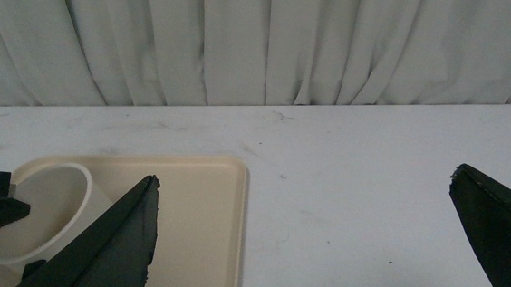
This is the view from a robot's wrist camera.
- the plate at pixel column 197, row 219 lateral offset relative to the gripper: left 8.1 cm
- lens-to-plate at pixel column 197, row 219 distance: 40.6 cm
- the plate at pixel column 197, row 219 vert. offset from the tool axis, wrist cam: down 25.4 cm
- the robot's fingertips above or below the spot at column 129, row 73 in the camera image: below
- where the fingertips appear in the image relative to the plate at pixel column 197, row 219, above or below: above
